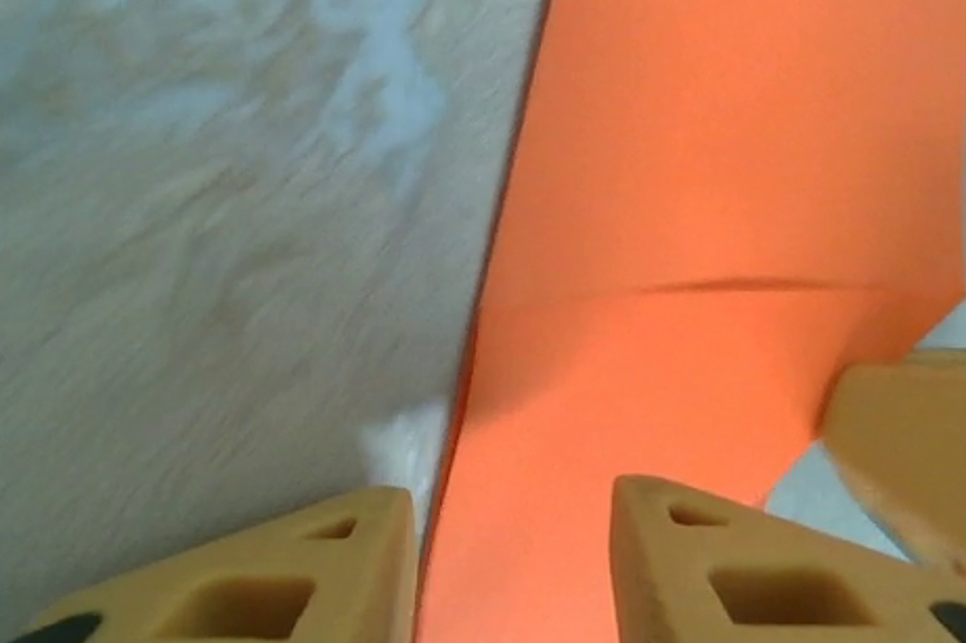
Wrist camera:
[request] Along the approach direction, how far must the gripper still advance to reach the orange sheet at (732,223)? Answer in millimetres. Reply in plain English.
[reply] The orange sheet at (732,223) lies ahead of the gripper tips, along the gripper axis, by 44 millimetres.
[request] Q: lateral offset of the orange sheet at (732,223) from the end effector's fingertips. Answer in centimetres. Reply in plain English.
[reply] The left-right offset of the orange sheet at (732,223) with respect to the end effector is 3.5 centimetres to the right.
